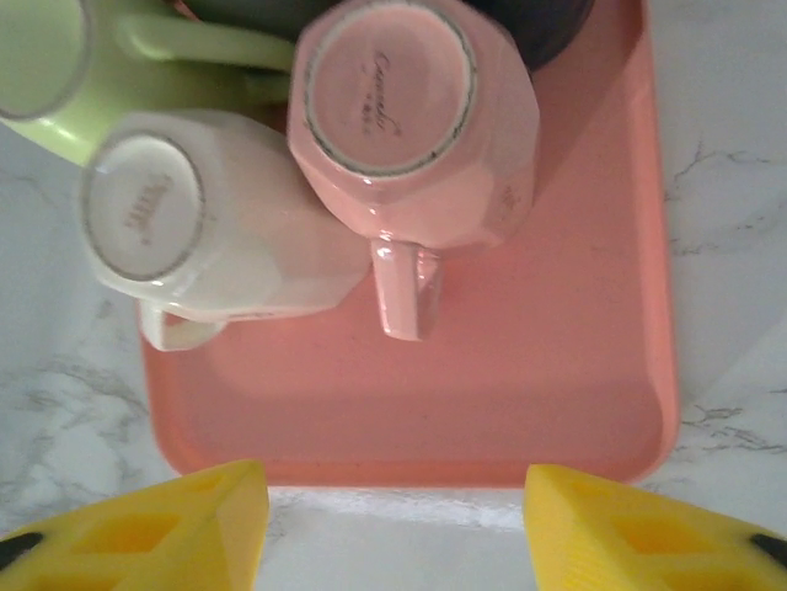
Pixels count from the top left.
<question>After rotating the photo 90 degrees counterclockwise, is the white mug located at column 203, row 222 lower or higher than the pink mug located at column 406, row 123? Return JSON.</question>
<answer>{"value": "lower"}</answer>
<question>If this photo were rotated 90 degrees counterclockwise, would the white mug located at column 203, row 222 end up nearer the bottom or top? Return JSON.</question>
<answer>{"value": "bottom"}</answer>
